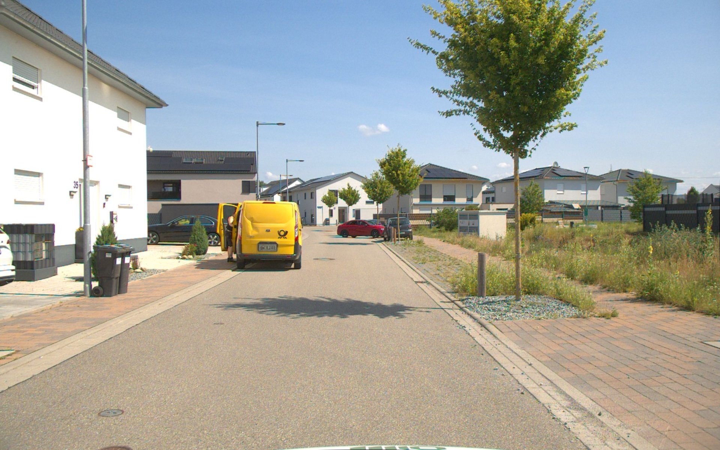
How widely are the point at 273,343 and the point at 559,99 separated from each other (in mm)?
5755

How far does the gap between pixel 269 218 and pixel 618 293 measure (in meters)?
9.93

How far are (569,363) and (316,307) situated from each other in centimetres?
525

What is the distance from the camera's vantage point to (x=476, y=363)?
6.63 metres

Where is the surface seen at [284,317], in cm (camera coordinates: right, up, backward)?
(-130, -146, -968)

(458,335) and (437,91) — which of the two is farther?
(437,91)

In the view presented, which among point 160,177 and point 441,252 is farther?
point 160,177

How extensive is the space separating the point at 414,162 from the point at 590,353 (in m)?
28.8

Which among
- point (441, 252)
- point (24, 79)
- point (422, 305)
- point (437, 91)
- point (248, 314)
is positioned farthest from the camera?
point (441, 252)

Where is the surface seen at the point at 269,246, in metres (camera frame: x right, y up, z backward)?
(-2.84, -0.70, -17.78)

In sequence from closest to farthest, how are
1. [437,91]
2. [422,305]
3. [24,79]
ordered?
[437,91] → [422,305] → [24,79]

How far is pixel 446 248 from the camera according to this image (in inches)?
1129

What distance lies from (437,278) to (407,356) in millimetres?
9047

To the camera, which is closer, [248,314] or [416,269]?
[248,314]

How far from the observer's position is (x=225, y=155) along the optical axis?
2945 inches

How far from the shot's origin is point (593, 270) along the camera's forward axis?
13821mm

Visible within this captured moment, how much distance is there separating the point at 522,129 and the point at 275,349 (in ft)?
18.7

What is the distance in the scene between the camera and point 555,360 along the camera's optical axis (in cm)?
688

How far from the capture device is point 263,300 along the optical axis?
38.3 feet

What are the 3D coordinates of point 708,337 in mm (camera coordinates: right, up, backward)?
(4281, -1380, -7569)

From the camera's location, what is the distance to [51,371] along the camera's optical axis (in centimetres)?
613

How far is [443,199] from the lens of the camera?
7646 centimetres

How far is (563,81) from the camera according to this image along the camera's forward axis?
9877 mm
